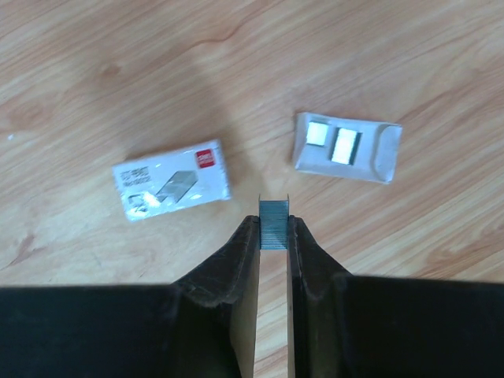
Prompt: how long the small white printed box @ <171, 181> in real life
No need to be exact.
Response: 5 cm.

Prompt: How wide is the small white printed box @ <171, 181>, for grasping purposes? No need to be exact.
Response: 3 cm.

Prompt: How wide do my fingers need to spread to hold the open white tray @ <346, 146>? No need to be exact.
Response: 3 cm.

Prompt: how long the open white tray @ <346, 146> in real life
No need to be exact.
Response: 5 cm.

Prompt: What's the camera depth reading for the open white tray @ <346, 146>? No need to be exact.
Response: 17 cm.

